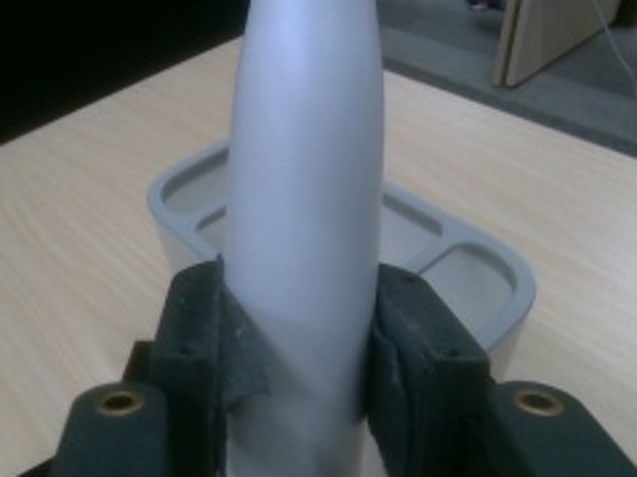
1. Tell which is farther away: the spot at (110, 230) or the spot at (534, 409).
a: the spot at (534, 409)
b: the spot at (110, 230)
b
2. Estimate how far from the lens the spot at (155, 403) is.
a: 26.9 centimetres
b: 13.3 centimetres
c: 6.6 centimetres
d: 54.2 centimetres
c
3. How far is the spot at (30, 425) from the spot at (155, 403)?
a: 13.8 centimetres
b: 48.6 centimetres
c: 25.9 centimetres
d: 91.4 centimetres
c
